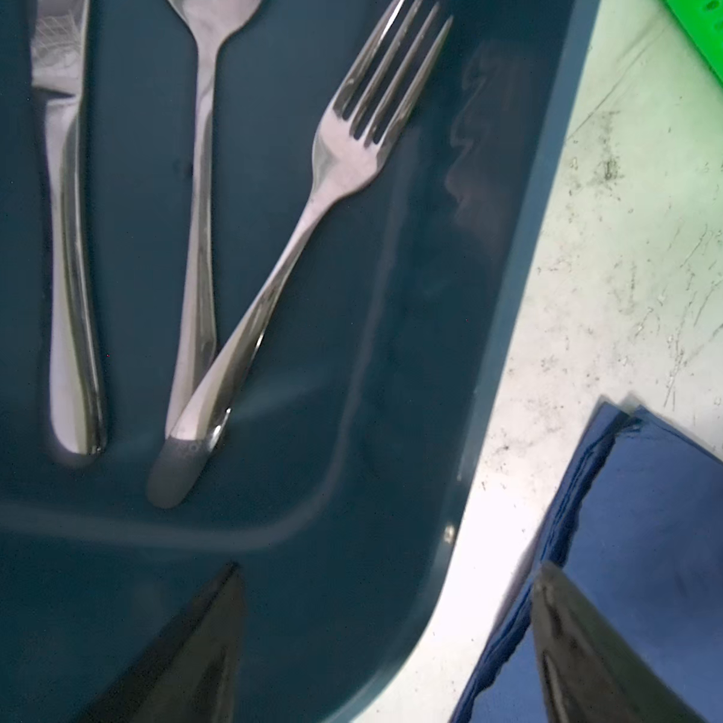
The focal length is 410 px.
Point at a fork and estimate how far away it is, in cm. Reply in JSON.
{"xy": [361, 124], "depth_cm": 13.5}
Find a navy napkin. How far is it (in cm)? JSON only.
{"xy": [702, 566], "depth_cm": 19.8}
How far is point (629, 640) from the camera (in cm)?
19.3
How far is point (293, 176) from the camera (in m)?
0.132
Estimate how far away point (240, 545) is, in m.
0.142
